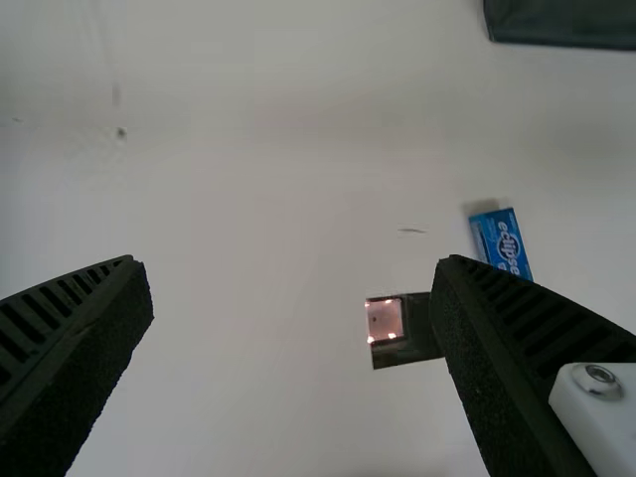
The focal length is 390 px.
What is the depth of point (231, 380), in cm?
29.9
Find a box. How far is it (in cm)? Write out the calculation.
Pixel: (503, 241)
Edges: (477, 254), (521, 242)
Span in the image = sqrt((521 - 477)^2 + (254 - 242)^2) = 46 px
Physical span: about 3.9 cm
Distance = focal length * physical span / span in the image = 390 * 3.9 / 46 = 33.1 cm
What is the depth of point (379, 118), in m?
0.356
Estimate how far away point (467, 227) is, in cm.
36.5
